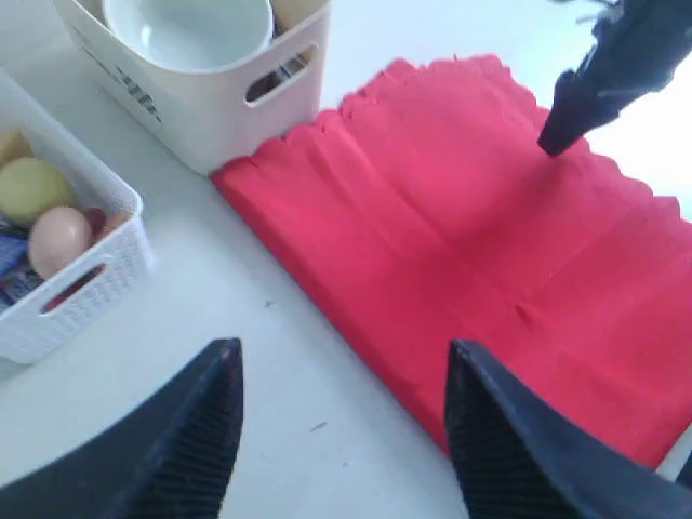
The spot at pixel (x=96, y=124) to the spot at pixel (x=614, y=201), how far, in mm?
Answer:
515
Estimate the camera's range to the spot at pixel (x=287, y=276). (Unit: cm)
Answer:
46.3
